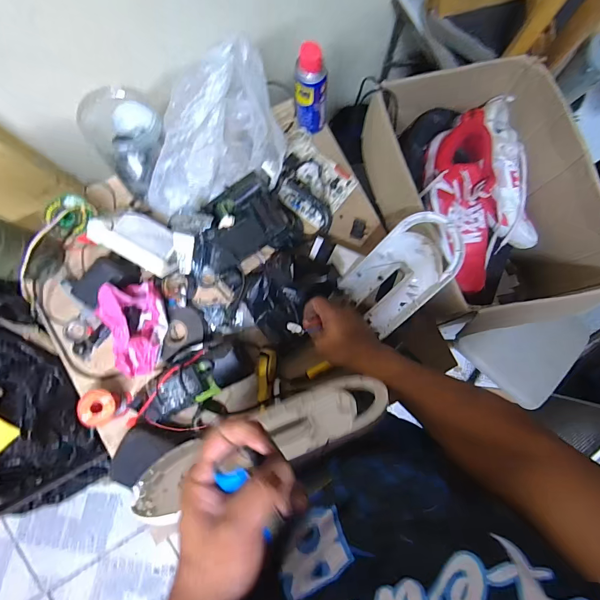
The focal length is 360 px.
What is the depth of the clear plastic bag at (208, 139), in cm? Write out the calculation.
Edges: (243, 38), (166, 218)
Physical size ≈ 29.7 cm
Size in pixels = √((243 - 166)² + (218 - 38)²) = 196 px
Distance = focal length × physical size / size in pixels = 360 × 29.7 / 196 = 54.6 cm
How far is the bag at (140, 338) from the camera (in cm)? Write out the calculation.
Edges: (132, 284), (131, 378)
Physical size ≈ 15.0 cm
Size in pixels = √((132 - 131)² + (378 - 284)²) = 94 px
Distance = focal length × physical size / size in pixels = 360 × 15.0 / 94 = 57.4 cm
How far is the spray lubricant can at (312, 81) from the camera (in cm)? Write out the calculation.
Edges: (313, 41), (309, 133)
Physical size ≈ 15.4 cm
Size in pixels = √((313 - 309)² + (133 - 41)²) = 92 px
Distance = focal length × physical size / size in pixels = 360 × 15.4 / 92 = 60.3 cm
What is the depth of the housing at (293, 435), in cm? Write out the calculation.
Edges: (131, 508), (386, 388)
Physical size ≈ 33.8 cm
Size in pixels = √((386 - 131)² + (508 - 388)²) = 282 px
Distance = focal length × physical size / size in pixels = 360 × 33.8 / 282 = 43.1 cm
